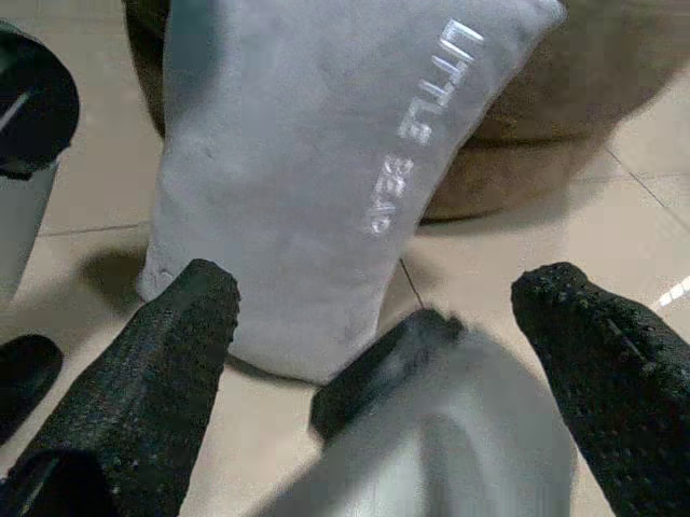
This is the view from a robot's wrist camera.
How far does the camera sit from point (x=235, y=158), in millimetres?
302 mm
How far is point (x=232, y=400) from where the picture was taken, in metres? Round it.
0.44 m
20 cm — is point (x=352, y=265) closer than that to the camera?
No
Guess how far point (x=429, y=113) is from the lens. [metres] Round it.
0.28 m
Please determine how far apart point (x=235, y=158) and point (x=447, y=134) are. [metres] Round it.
0.15 m
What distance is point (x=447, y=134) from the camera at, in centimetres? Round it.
30 cm
